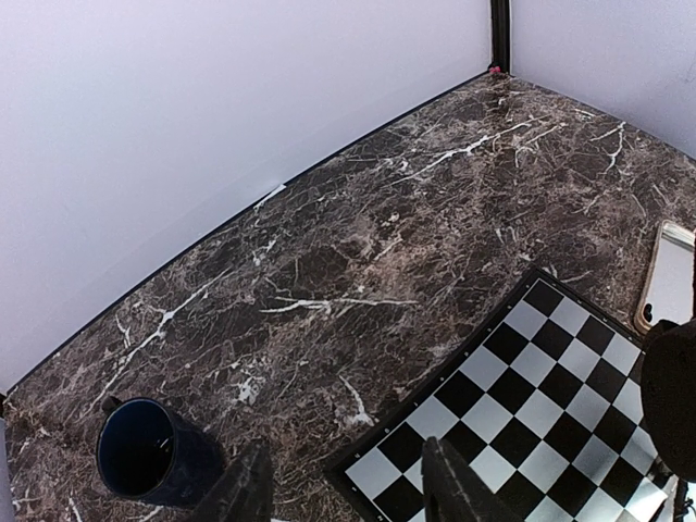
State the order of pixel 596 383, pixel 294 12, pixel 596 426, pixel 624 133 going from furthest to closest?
pixel 624 133 → pixel 294 12 → pixel 596 383 → pixel 596 426

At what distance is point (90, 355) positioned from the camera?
0.425 m

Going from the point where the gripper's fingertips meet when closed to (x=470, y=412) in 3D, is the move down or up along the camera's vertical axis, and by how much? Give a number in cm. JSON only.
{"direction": "down", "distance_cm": 6.8}

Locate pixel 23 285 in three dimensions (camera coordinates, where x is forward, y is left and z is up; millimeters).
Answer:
(389, 439, -32)

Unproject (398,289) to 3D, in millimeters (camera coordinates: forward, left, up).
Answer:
(387, -62, -29)

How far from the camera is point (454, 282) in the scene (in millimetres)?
376

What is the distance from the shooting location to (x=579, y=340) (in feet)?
0.928

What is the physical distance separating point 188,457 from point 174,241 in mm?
344

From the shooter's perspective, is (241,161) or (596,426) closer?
(596,426)

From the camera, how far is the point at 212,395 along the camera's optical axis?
1.163ft

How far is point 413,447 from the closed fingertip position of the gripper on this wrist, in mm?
206

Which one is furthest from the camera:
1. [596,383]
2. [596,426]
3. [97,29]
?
[97,29]

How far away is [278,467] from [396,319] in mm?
181

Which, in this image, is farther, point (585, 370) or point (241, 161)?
point (241, 161)

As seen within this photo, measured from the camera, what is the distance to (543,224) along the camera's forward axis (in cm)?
39.4

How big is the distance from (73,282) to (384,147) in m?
0.506

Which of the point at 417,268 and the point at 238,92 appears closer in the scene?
the point at 417,268

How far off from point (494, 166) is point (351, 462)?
411 mm

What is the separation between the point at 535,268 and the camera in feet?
1.127

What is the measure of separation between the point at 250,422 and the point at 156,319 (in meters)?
0.204

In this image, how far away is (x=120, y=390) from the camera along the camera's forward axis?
0.378 metres

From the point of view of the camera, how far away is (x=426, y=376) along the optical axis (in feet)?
1.047

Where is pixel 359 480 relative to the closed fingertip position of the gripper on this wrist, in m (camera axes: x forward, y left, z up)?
(0.168, -0.014, -0.118)

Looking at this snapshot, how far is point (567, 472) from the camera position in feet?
0.717

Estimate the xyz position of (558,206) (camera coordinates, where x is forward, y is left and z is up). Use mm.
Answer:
(405, -272, 70)

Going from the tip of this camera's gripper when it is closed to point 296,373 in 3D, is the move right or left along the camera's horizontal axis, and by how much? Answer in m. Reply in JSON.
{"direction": "left", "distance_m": 0.044}

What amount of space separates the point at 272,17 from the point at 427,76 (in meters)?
0.328
